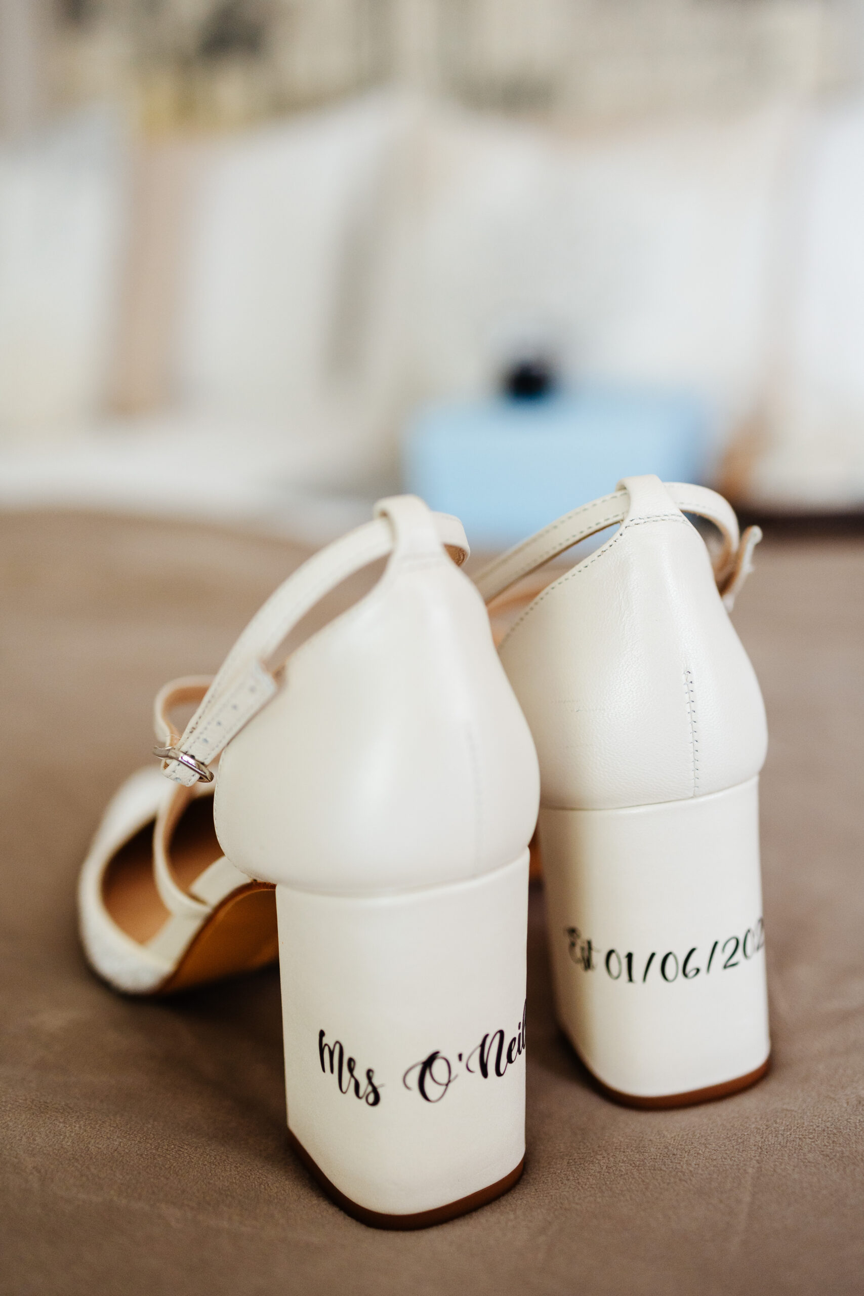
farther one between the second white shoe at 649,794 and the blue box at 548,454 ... the blue box
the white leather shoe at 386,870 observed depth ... 11.9 in
